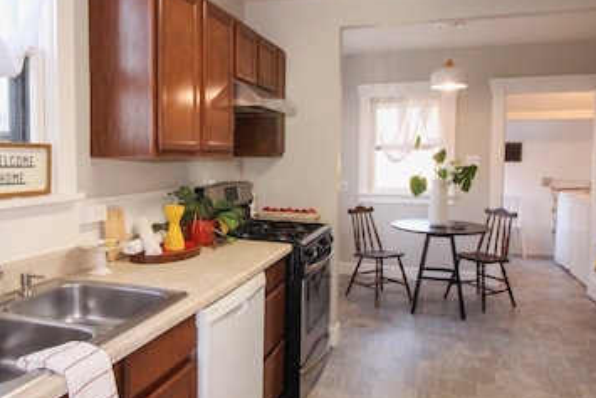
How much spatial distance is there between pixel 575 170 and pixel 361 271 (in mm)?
3853

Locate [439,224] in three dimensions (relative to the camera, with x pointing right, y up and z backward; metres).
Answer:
(1.20, -0.22, -4.64)

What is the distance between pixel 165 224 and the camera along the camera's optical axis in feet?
8.40

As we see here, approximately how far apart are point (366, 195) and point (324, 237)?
2843 millimetres

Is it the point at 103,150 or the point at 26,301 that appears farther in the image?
the point at 103,150

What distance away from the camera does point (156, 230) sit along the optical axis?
2.46 metres

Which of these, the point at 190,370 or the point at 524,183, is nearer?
the point at 190,370

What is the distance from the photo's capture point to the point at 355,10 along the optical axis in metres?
3.51

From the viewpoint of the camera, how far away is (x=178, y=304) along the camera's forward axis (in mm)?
1576

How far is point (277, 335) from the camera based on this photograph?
103 inches

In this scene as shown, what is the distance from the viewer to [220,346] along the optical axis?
1803mm

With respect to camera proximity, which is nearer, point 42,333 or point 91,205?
point 42,333

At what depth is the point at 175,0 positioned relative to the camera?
82.8 inches

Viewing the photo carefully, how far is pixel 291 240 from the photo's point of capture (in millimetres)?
2766

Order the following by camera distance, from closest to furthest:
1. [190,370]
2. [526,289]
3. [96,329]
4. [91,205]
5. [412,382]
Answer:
[96,329] → [190,370] → [91,205] → [412,382] → [526,289]

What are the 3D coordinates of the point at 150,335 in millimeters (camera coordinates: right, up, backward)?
(-407, -370, -1364)

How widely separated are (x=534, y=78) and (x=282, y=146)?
3.19 m

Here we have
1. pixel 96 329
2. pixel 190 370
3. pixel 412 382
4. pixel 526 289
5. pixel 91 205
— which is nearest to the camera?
pixel 96 329

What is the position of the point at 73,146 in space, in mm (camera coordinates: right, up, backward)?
(-900, 208, -1945)

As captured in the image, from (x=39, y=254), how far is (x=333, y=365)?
2.14m

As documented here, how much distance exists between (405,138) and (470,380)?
310cm

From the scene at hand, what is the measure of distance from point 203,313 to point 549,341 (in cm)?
315

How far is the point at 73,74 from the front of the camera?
1930 millimetres
